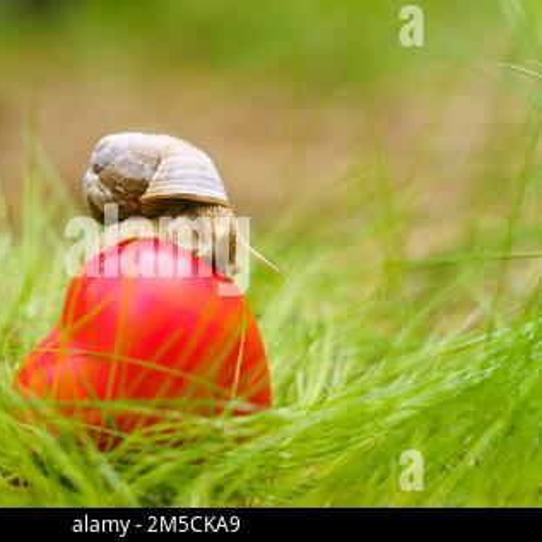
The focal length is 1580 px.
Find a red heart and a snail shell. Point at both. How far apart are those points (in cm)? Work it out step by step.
Red heart: at (149, 342), depth ~ 40.0 cm
Snail shell: at (163, 194), depth ~ 41.4 cm
Difference in the image plane ~ 3.8 cm
Depth difference = 41.4 - 40.0 = 1.4 cm
Distance = sqrt(difference in the image plane**2 + depth difference**2) = sqrt(3.8**2 + 1.4**2) = 4.0 cm
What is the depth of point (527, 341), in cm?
40.7
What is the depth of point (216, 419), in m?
0.397
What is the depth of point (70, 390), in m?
0.402
